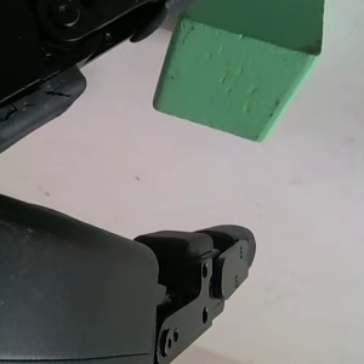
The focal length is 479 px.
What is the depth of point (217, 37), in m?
0.157
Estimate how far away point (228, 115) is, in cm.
18.3
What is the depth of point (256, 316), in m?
0.473
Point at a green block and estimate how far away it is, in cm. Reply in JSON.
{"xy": [241, 46], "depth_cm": 15.8}
